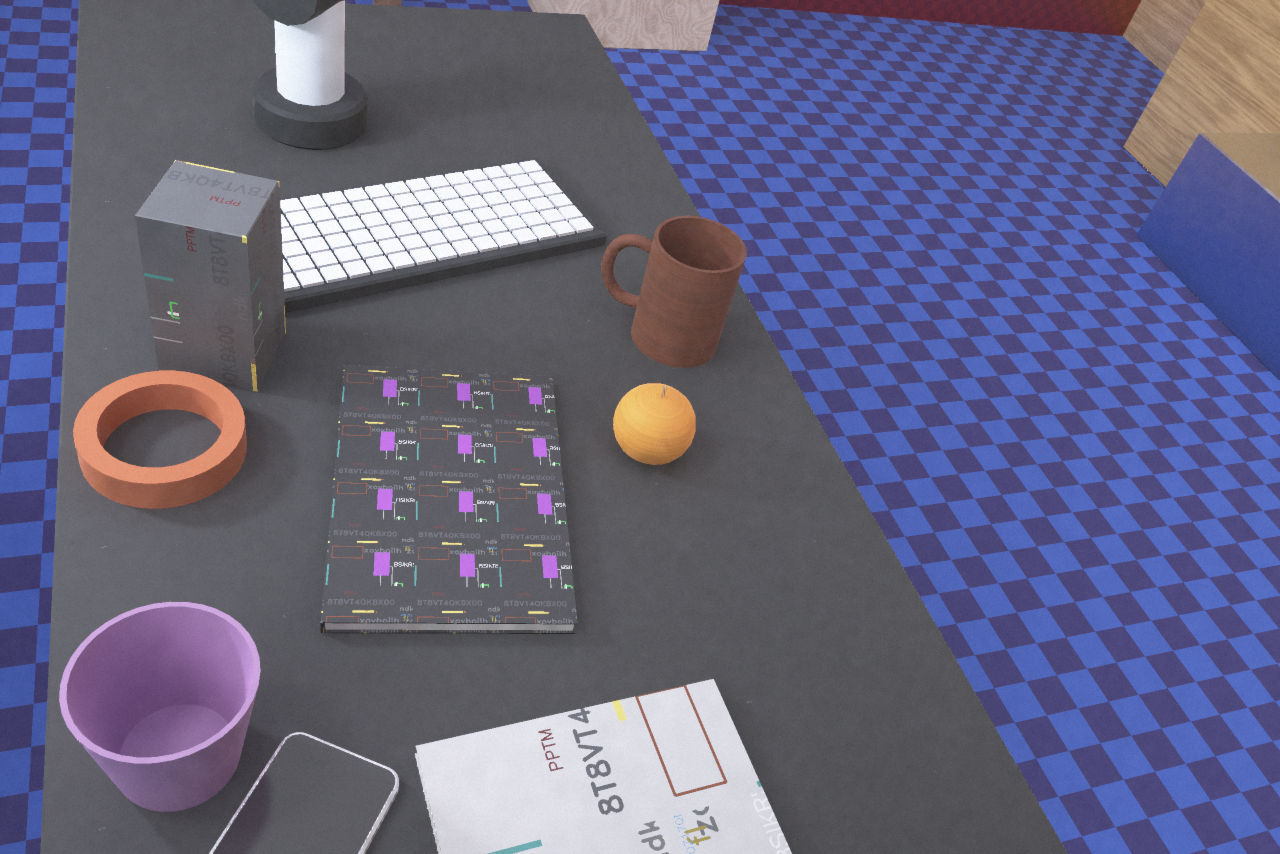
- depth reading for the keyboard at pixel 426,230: 923 millimetres
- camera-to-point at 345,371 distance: 794 millimetres
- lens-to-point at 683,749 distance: 634 millimetres
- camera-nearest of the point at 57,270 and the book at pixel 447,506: The book at pixel 447,506
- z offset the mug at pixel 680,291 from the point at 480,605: 161 millimetres
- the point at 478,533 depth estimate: 714 millimetres
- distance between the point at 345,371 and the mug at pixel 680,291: 256 millimetres
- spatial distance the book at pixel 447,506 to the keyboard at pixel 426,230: 300 millimetres
